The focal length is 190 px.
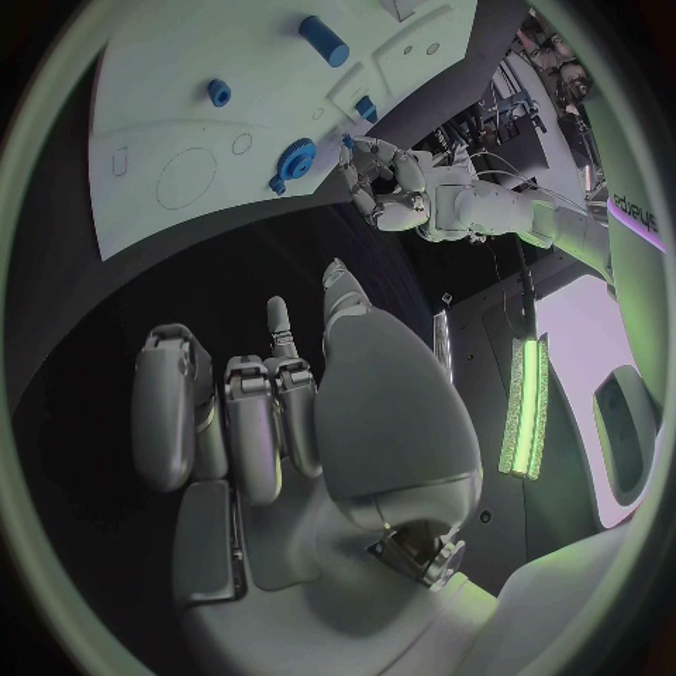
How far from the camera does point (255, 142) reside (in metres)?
0.150

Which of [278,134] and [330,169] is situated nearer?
[278,134]

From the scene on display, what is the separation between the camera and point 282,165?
208 millimetres

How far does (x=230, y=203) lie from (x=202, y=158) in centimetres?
9.4

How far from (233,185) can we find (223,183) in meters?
0.018

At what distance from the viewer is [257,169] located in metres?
0.192

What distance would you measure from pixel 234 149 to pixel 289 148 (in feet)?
0.271

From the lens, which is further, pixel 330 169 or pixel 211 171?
pixel 330 169

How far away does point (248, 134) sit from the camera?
0.441 feet

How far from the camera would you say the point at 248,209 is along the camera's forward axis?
0.264 m

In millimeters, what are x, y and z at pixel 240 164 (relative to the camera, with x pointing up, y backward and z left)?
(153, -162, 102)

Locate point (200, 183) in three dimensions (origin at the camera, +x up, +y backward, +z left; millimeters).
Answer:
(126, -142, 135)

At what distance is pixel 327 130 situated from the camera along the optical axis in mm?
208

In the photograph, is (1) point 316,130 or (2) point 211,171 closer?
(2) point 211,171

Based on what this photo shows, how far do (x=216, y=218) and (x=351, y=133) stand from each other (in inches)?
9.50

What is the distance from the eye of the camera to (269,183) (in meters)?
0.237

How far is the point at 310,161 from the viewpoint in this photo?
0.739 feet
